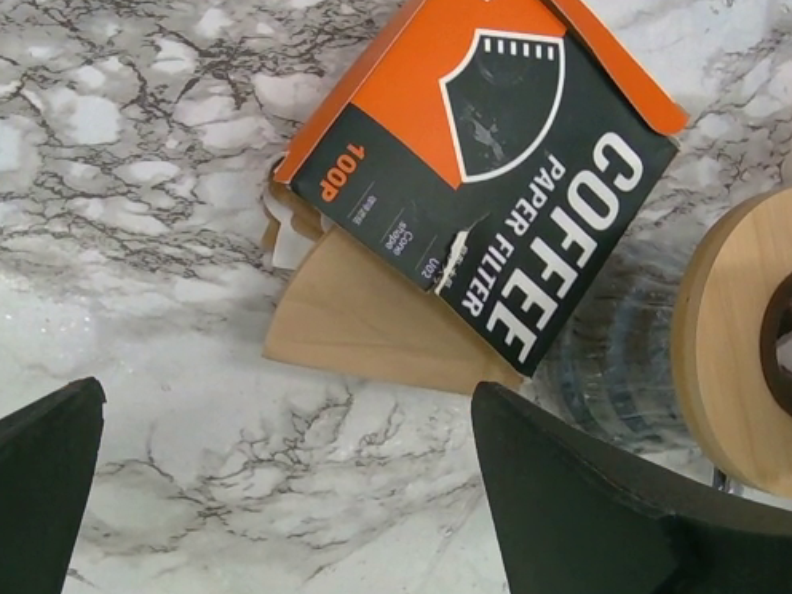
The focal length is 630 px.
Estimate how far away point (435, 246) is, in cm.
24.6
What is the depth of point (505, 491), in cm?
12.5
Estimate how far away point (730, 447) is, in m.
0.225
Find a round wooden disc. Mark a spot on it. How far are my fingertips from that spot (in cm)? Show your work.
Where the fingertips would meet: at (286, 395), depth ≈ 14.9 cm
Round wooden disc: at (765, 240), depth ≈ 22.6 cm
Forward = object depth - fingertip depth = 22.6 - 14.9 = 7.7 cm
Right of the fingertips ≈ 17.1 cm
Down from the fingertips ≈ -4.6 cm
Distance = sqrt(forward^2 + right^2 + down^2) = sqrt(7.7^2 + 17.1^2 + (-4.6)^2) = 19.3 cm
